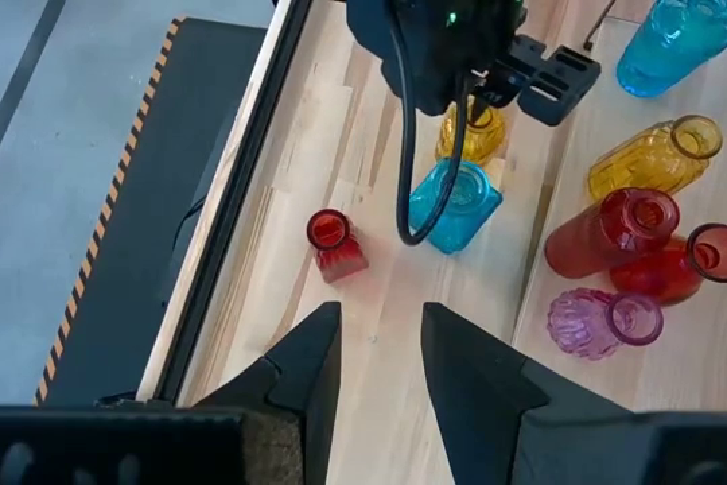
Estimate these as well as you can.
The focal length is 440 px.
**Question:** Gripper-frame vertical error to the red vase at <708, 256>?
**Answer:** Down 2.2 inches

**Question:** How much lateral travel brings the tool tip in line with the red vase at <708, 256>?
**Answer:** Right 9.8 inches

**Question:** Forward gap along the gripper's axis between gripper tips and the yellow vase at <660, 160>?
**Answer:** About 9.6 inches

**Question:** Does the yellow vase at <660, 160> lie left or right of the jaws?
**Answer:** Right

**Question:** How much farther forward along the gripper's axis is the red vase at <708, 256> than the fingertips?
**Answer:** About 7.6 inches

